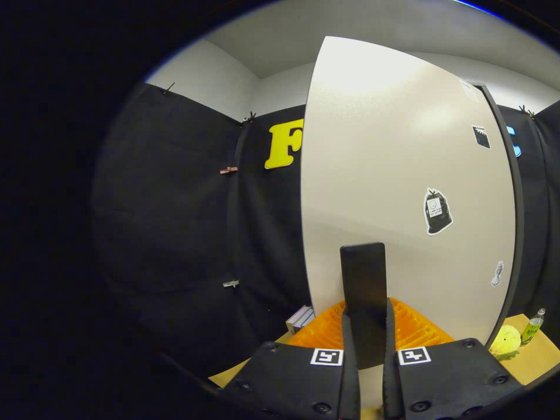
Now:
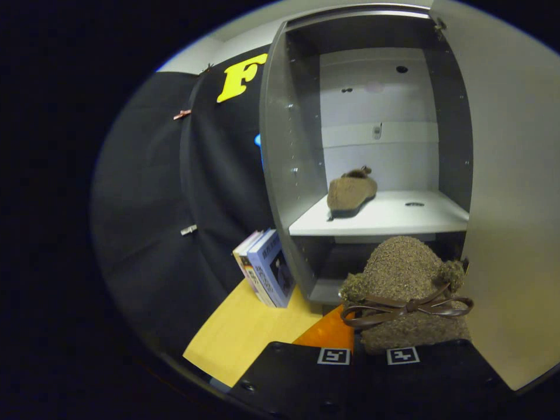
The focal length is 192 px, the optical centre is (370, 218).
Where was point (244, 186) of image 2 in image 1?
[290, 258]
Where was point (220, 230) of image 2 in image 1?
[262, 290]
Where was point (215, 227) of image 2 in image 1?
[256, 286]
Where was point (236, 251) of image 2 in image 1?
[289, 322]
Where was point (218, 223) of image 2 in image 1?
[261, 283]
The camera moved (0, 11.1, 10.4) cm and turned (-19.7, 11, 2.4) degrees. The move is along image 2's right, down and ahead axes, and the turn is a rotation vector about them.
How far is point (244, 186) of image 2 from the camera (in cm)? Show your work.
Match in image 1: (290, 258)
Lens distortion: too large to triangulate
Depth: about 69.4 cm
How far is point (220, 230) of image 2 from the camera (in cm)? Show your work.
Match in image 1: (262, 290)
Lens distortion: too large to triangulate
Depth: about 73.1 cm
